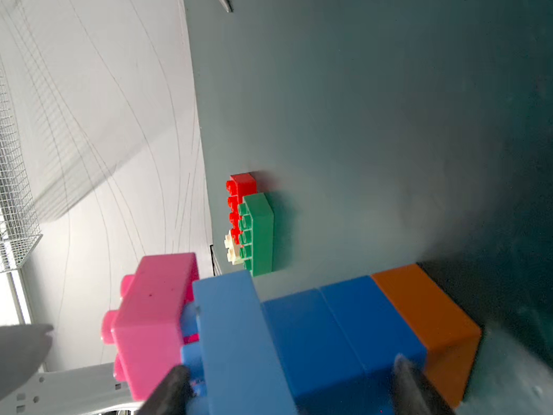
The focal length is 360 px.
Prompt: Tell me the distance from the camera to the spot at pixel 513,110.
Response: 8.5 centimetres

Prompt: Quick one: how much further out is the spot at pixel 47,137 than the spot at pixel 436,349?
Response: 69.6 centimetres

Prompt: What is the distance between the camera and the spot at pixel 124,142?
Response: 83.5 centimetres

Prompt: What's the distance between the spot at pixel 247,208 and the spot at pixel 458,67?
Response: 21.5 centimetres

